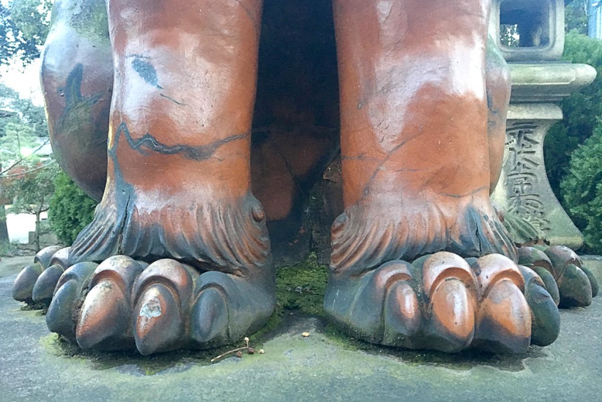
The depth of the stone pedestal seen at (529, 153) is 3.73 m.
